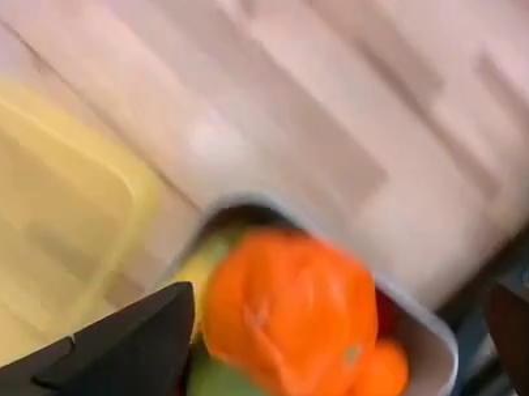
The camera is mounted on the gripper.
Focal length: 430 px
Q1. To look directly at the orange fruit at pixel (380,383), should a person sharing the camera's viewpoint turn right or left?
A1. Right.

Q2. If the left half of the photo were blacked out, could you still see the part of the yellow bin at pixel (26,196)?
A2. No.

